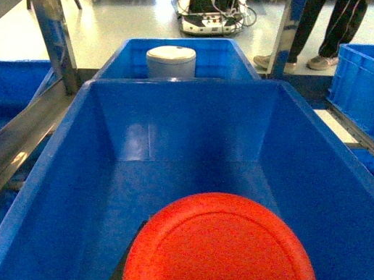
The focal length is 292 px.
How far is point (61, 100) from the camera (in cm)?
92.2
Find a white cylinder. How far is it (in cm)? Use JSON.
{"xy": [171, 61], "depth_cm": 80.6}
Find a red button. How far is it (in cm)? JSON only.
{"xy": [219, 266], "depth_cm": 6.1}
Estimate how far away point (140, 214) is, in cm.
49.5
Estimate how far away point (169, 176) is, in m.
0.572
